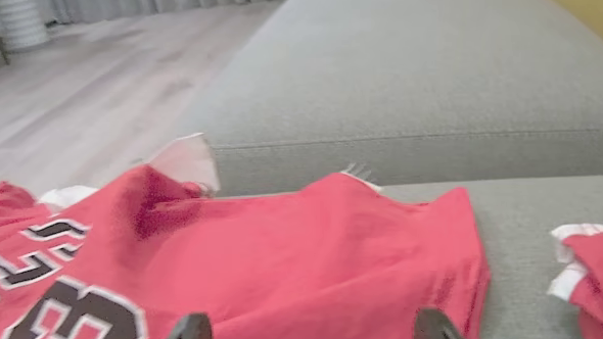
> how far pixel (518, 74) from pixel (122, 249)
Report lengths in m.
Approximately 0.467 metres.
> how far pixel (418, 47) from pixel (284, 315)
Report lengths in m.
Approximately 0.540 metres.
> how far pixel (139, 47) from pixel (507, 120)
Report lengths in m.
Approximately 2.543 metres.
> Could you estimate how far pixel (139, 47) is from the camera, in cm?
I'd estimate 276.8 centimetres.
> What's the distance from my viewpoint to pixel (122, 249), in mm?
The camera is 260 millimetres from pixel (122, 249).
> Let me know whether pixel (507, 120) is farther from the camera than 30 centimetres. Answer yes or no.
Yes
